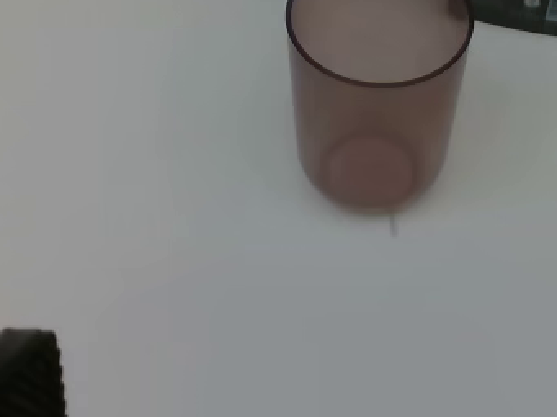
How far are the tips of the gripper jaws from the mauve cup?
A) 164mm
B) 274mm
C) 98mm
B
